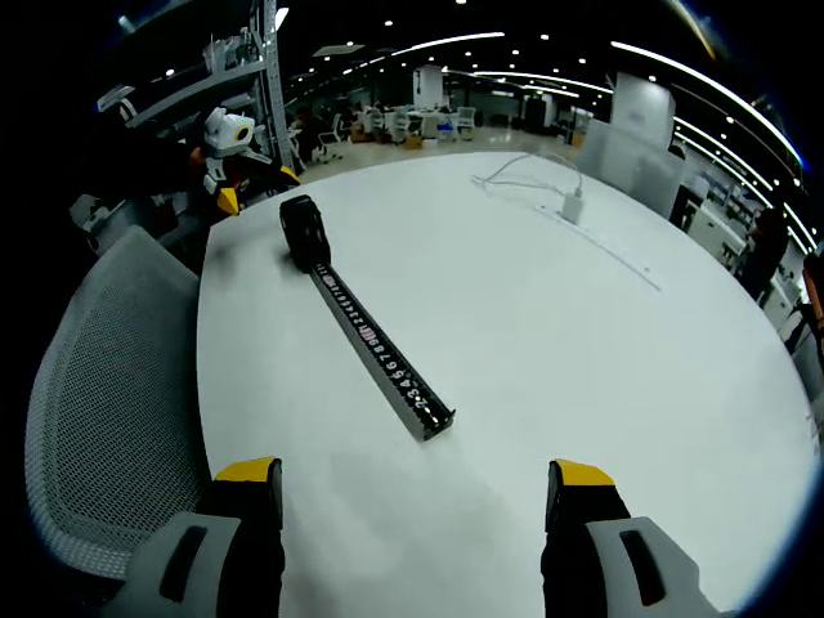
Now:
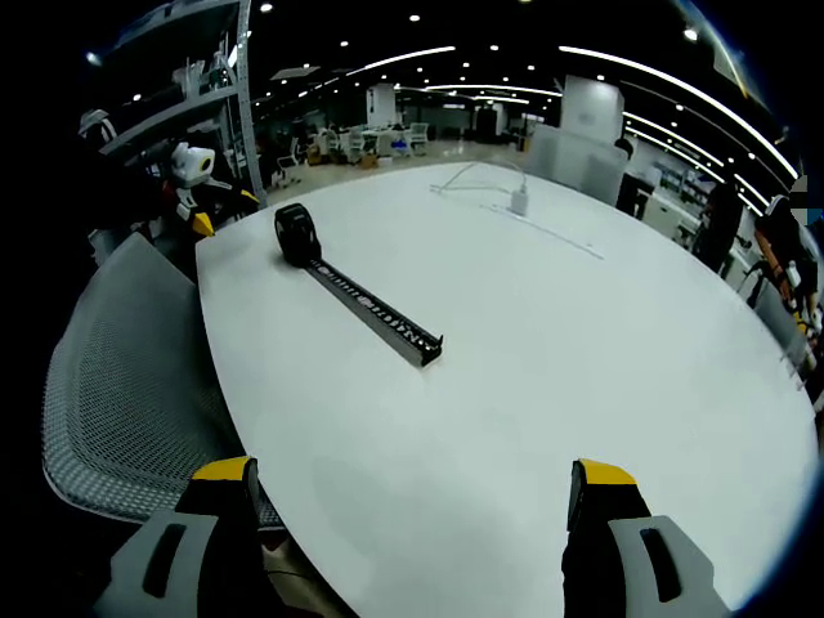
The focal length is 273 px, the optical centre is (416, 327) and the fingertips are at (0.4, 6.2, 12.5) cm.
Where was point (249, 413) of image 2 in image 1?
[224, 455]
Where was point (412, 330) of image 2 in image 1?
[419, 388]
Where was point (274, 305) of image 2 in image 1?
[271, 317]
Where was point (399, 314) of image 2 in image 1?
[407, 363]
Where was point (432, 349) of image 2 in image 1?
[440, 422]
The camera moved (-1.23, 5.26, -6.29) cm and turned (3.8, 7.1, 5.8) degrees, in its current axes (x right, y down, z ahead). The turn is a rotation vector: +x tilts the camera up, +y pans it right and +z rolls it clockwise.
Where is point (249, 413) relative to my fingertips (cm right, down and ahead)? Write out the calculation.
In image 1: (224, 455)
Lens distortion: too large to triangulate
Estimated depth ≈ 18.6 cm
Right of the camera ≈ -13.8 cm
Down from the camera ≈ 7.1 cm
Offset = (right, down, depth) - fingertips = (-13.8, 7.1, 18.6) - (0.4, 6.2, 12.5) = (-14.2, 0.9, 6.1) cm
If I closed now, would that point be between the fingertips? no
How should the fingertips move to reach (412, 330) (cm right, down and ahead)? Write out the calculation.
In image 1: (419, 388)
Lens distortion: small
Without the rotation = (419, 388) rotated by (-3.8, -7.1, -5.8) degrees = (392, 409)
Parallax in y = 409 - 330 = 79 px
Pixels from centre = 409 - 327 = 82 px
Depth = (focal length × move down - pixels from centre × move ahead) / parallax = (273 × 5.26 - 82 × (-6.29)) / 79 = (1435.98 - (-515.78)) / 79 = 1951.76 / 79 = 24.7 cm
Right of the camera = (x - centre x) × depth / focal length = (412 - 416) × 24.7 / 273 = -0.4 cm
Down from the camera = (y - centre y) × depth / focal length = (330 - 327) × 24.7 / 273 = 0.3 cm
Offset = (right, down, depth) - fingertips = (-0.4, 0.3, 24.7) - (0.4, 6.2, 12.5) = (-0.8, -5.9, 12.2) cm
If I closed now, would that point be between the fingertips? no
